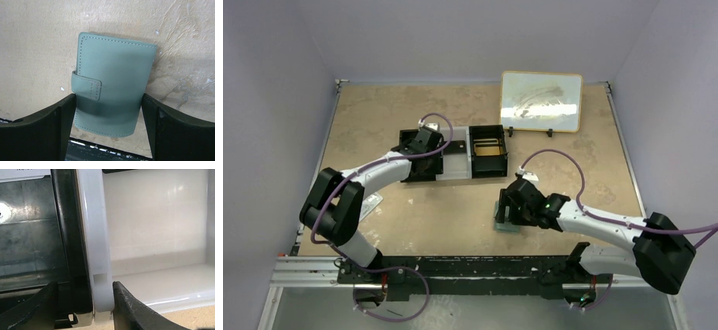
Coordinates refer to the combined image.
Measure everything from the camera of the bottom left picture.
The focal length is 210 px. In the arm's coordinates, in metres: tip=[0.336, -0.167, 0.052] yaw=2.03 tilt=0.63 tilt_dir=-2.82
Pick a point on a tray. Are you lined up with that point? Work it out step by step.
Tray: pixel (88, 200)
Spot straight below the gripper: (84, 286)
Gap right in the image ≈ -0.001 m
Gap up in the image ≈ 0.057 m
Image right, in the arm's axes = (cos(yaw), sin(yaw)) = (cos(2.03), sin(2.03)) = (-0.443, 0.896)
Image up, in the arm's axes = (-sin(yaw), cos(yaw)) = (-0.896, -0.443)
Move = gap right × image right + gap up × image up = -0.001 × (-0.443, 0.896) + 0.057 × (-0.896, -0.443) = (-0.051, -0.026) m
Goal = tip + move = (0.336, -0.167) + (-0.051, -0.026) = (0.285, -0.193) m
Distance to move = √((-0.051)² + (-0.026)²) = 0.057 m
Lined up (within 0.02 m)? 0.057 ≥ 0.02, so no
